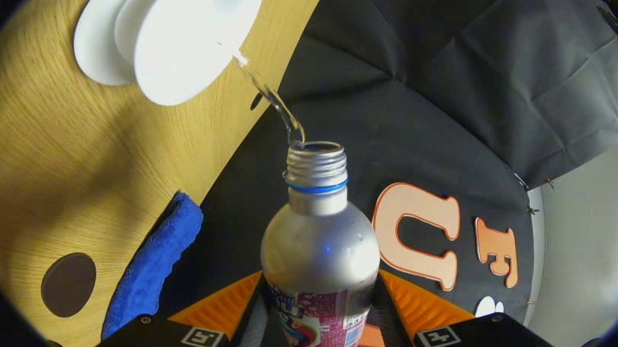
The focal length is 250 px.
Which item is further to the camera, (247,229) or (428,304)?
(247,229)

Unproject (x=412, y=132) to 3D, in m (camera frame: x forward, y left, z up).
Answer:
(0.747, -0.345, 0.152)

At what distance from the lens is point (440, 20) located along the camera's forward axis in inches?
20.29

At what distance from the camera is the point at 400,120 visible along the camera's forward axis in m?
0.75

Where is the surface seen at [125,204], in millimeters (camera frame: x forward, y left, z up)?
(180, 175, -34)

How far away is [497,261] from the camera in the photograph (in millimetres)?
633

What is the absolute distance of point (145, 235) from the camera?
0.801 feet

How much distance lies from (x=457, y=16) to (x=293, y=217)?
808 mm

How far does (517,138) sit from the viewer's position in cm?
78.0

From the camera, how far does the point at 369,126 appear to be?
708mm

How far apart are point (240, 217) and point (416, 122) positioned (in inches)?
25.96

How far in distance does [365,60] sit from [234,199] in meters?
0.67

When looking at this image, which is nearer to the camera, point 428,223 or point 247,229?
point 247,229

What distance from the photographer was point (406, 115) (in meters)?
0.76

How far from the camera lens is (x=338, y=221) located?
99mm

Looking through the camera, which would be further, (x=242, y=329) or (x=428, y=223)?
(x=428, y=223)

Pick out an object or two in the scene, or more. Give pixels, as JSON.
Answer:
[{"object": "teacup", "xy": [192, 35]}, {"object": "coaster", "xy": [68, 283]}, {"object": "silver water bottle", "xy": [321, 252]}]

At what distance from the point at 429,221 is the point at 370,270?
61.1 cm
